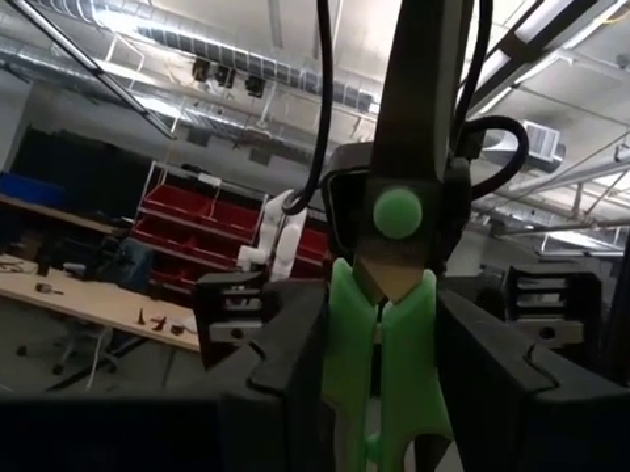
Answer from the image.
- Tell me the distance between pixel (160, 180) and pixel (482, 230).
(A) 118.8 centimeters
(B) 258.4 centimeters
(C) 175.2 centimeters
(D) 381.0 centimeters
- D
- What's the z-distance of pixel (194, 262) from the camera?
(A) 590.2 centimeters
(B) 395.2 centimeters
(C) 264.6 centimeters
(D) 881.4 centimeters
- B
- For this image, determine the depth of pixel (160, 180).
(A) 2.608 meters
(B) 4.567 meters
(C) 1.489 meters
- B
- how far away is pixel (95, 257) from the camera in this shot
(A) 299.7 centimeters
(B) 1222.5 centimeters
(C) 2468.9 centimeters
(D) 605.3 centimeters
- A
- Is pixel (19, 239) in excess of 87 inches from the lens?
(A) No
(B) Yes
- B
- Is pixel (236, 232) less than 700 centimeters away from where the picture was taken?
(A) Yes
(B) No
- A
